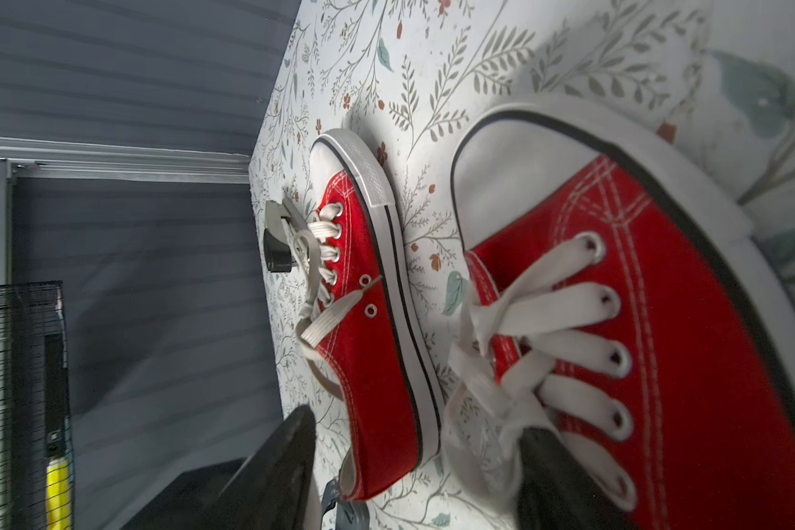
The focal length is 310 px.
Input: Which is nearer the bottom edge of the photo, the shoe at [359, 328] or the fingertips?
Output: the fingertips
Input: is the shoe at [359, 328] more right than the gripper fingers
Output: no
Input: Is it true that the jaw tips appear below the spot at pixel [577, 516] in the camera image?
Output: no
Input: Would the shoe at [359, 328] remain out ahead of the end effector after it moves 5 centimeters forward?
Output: yes
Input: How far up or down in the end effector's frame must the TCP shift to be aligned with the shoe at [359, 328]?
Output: down: 4.9 centimeters
